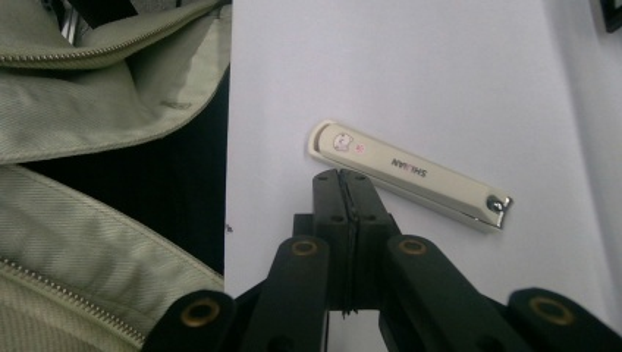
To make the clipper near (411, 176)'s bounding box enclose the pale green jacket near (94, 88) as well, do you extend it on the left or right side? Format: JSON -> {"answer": "left"}
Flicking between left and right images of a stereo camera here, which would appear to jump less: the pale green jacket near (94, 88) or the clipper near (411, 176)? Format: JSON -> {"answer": "the pale green jacket"}
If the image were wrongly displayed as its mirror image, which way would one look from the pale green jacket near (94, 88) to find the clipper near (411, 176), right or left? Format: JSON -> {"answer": "left"}
